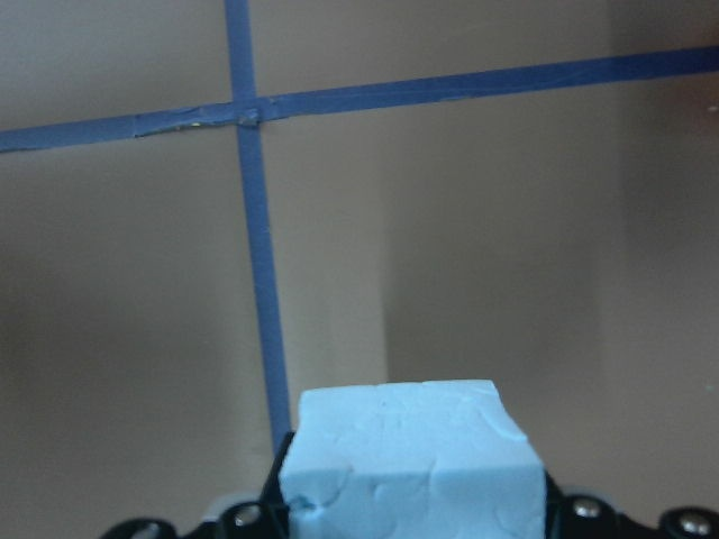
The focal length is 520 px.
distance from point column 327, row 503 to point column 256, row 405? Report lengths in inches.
approximately 4.7 inches
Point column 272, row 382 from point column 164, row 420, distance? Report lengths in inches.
approximately 2.1 inches
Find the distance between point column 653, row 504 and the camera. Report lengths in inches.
approximately 8.8 inches
